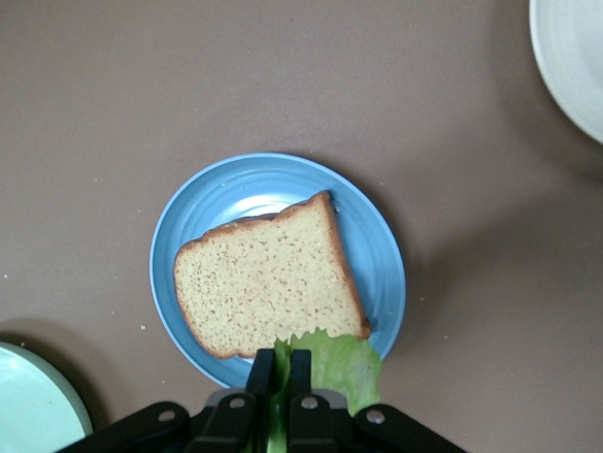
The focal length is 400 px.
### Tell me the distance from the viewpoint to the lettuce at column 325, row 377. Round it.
Roughly 0.15 meters from the viewpoint.

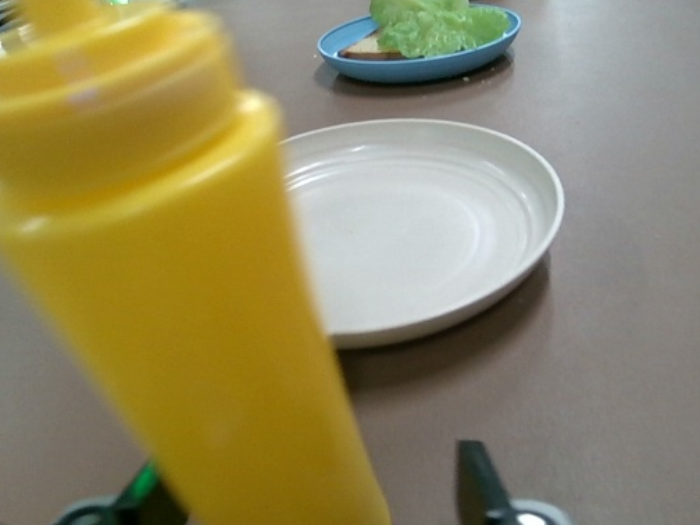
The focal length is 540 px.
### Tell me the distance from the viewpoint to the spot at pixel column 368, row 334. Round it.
Roughly 0.20 meters from the viewpoint.

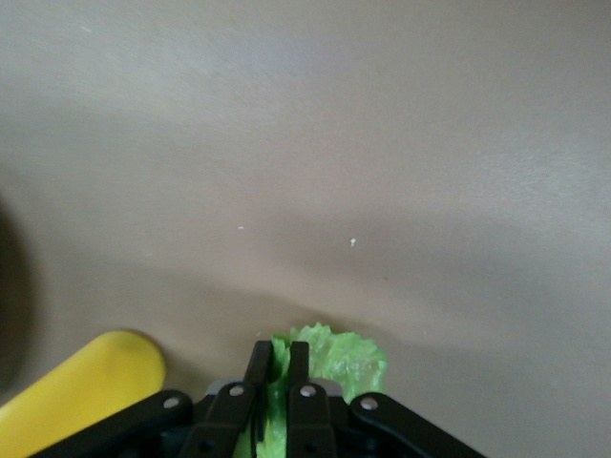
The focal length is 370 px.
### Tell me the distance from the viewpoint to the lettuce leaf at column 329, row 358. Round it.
Roughly 0.16 meters from the viewpoint.

